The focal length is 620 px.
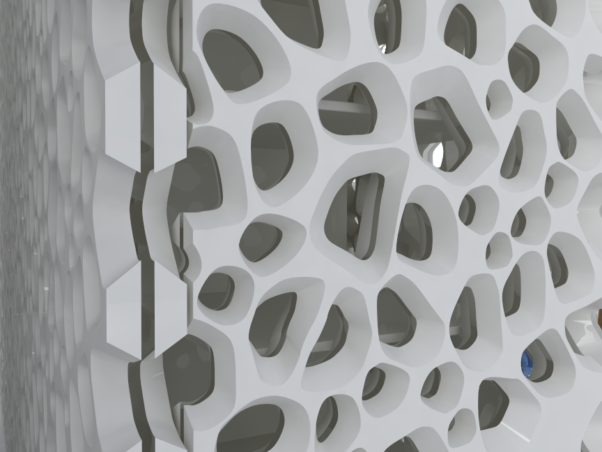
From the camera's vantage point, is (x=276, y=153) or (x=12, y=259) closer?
(x=276, y=153)

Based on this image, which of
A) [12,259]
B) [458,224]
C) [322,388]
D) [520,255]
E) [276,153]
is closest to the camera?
[322,388]

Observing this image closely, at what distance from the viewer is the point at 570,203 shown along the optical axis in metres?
1.35

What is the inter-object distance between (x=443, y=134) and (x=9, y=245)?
2.78 meters

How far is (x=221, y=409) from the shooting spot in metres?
1.00

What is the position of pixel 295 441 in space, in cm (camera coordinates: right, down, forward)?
(-1, 37, 107)

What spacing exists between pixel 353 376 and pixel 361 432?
4.1 inches

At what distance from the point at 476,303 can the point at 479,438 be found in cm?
27

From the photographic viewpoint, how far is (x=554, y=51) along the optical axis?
4.41 ft

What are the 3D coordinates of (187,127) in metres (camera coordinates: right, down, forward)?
(-0.18, -0.15, 0.98)

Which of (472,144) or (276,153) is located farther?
(276,153)

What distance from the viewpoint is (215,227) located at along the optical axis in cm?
97

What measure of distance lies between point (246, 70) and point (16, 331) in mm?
1863

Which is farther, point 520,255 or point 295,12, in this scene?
point 295,12

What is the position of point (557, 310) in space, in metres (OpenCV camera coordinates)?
(0.56, 0.18, 1.34)

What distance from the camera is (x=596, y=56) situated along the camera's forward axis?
138cm

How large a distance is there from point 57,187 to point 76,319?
14.2 inches

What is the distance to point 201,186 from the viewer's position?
1931 millimetres

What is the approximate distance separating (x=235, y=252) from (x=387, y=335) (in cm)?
47

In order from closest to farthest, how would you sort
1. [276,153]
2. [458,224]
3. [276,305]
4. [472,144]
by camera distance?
[458,224] → [472,144] → [276,305] → [276,153]

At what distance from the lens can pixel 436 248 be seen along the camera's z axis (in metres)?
1.23

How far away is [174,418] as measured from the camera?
106 cm

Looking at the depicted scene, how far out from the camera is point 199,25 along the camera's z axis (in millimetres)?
966
